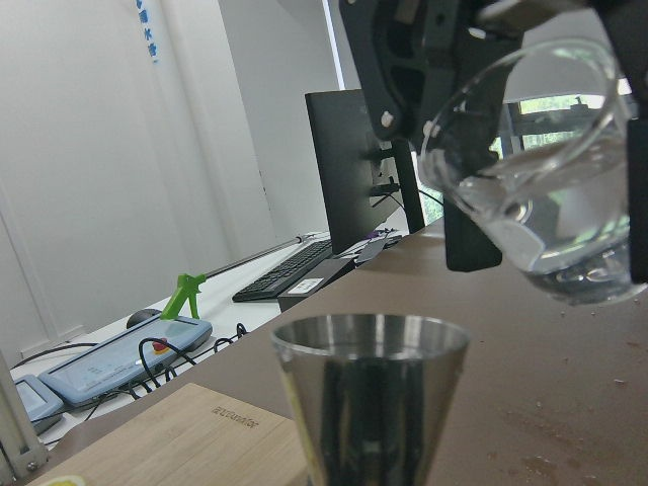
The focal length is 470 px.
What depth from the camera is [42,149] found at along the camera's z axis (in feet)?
7.476

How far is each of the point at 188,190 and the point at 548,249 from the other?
2691 millimetres

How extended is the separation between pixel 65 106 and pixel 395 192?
1971 mm

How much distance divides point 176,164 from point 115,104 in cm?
44.0

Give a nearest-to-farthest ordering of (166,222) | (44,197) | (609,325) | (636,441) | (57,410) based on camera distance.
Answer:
(636,441) → (609,325) → (57,410) → (44,197) → (166,222)

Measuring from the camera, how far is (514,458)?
37.5 cm

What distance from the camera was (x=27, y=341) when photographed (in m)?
2.226

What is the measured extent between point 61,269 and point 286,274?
5.341ft

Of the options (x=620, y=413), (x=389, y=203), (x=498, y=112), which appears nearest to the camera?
(x=498, y=112)

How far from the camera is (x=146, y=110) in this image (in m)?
2.671

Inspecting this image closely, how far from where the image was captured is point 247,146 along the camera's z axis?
2.387m

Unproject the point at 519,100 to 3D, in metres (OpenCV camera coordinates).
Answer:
(0.055, -0.041, 0.133)

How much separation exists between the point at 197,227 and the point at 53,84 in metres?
1.005

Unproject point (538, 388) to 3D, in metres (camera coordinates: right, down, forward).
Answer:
(0.206, 0.138, 0.454)

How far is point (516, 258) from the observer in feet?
0.447

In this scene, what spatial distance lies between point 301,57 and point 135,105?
97.0cm

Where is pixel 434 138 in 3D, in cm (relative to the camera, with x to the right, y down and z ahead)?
(3.5, -3.4, 14.9)

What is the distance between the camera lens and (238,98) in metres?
2.324

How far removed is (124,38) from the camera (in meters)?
2.588

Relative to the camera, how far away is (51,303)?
2.306 meters

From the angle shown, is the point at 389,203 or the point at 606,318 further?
the point at 389,203

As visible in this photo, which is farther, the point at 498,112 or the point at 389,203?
the point at 389,203

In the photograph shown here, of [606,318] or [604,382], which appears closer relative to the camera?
[604,382]
